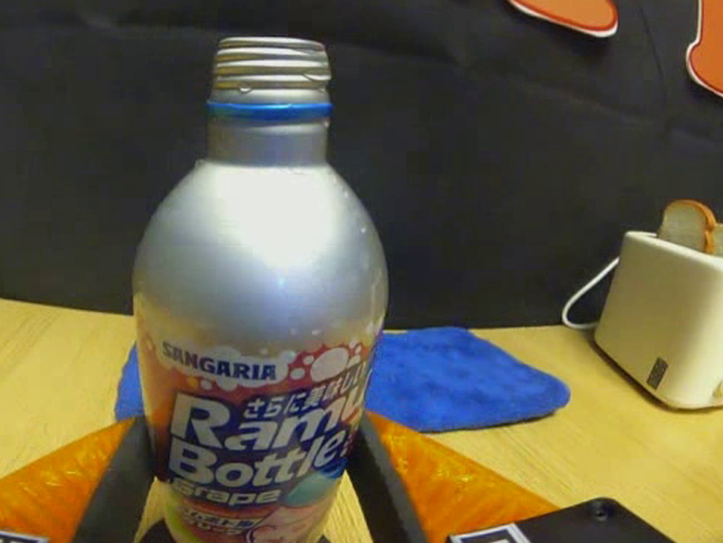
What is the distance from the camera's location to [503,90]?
1.312 feet

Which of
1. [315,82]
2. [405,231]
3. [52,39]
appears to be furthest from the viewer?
[405,231]

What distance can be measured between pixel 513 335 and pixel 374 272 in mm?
475

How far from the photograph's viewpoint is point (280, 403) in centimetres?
9.9

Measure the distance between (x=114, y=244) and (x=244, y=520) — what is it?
1.078 ft

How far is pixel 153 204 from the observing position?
364 millimetres

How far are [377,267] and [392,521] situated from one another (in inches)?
2.75

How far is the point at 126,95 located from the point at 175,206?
0.304 meters

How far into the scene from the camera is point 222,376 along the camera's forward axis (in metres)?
0.094

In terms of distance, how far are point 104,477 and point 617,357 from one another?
1.754 feet

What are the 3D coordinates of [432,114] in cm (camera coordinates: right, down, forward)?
(6.7, -15.1, 39.1)

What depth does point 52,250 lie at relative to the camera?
13.99 inches

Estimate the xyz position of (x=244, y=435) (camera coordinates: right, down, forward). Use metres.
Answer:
(-0.025, 0.044, 0.102)

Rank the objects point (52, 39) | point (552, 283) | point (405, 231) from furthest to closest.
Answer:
point (552, 283) → point (405, 231) → point (52, 39)

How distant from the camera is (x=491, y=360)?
408 mm

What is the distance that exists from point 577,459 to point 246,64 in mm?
349

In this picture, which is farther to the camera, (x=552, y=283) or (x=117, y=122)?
(x=552, y=283)

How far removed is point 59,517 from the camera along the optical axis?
0.250ft

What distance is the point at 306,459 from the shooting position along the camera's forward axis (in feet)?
0.376

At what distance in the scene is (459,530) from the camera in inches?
3.57

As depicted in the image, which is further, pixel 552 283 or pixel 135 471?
pixel 552 283

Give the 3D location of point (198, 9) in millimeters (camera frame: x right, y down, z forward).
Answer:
(-119, -236, 306)

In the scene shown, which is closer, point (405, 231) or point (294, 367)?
point (294, 367)
